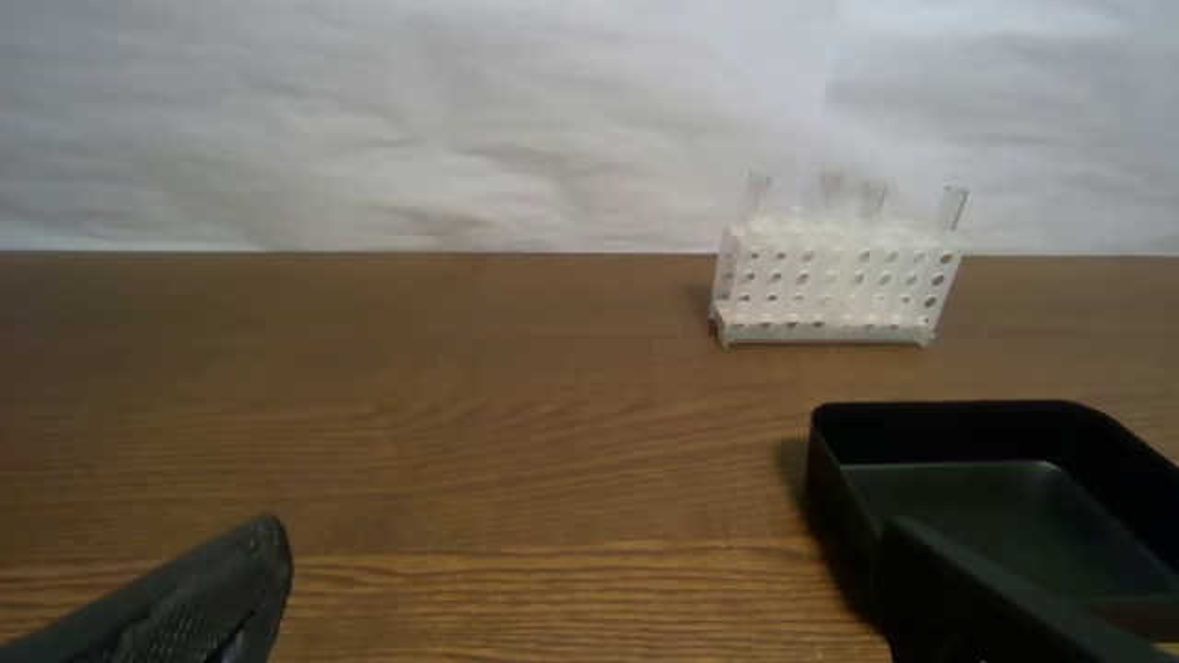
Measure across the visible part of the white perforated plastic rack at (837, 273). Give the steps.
Actual size ≈ 18.1 cm
Edges: (719, 259), (960, 259)
Size in the image = 960 - 719 = 241 px
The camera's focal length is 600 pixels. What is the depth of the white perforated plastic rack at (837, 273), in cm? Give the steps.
Depth = focal length * actual size / size in the image = 600 * 18.1 / 241 = 45.1 cm
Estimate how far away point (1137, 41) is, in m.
0.566
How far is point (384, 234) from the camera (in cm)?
62.2
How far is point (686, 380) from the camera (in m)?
0.441
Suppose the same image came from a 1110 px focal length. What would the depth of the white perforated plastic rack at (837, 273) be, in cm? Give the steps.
Depth = focal length * actual size / size in the image = 1110 * 18.1 / 241 = 83.4 cm
